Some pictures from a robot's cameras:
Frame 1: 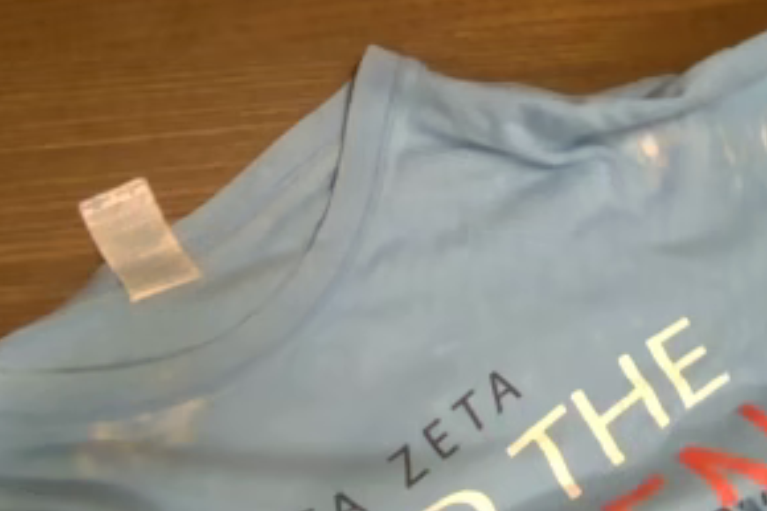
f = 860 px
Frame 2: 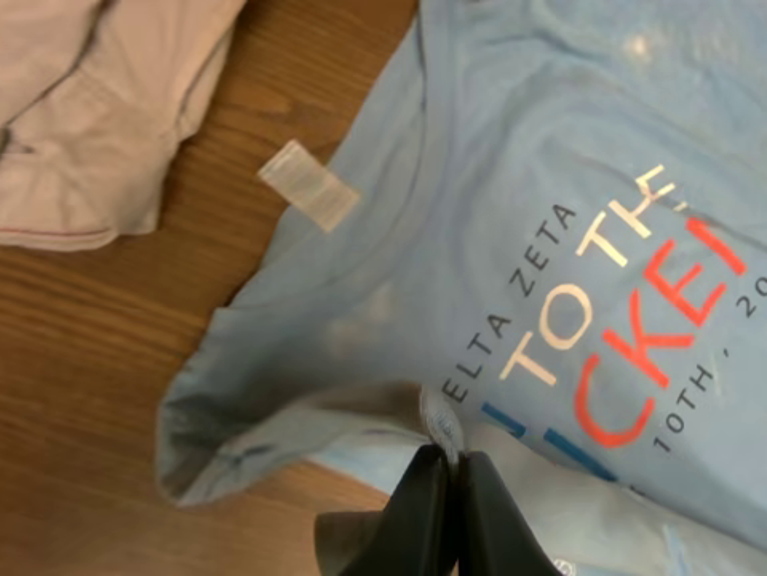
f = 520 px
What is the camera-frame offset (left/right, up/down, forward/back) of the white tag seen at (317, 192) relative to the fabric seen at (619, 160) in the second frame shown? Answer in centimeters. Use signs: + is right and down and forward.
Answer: [-17.1, 2.7, -4.2]
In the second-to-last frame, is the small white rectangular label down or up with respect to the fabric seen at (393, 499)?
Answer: up
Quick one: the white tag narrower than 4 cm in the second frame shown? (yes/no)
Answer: Yes.
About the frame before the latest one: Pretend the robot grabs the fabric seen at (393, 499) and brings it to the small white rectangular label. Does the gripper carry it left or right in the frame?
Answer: left
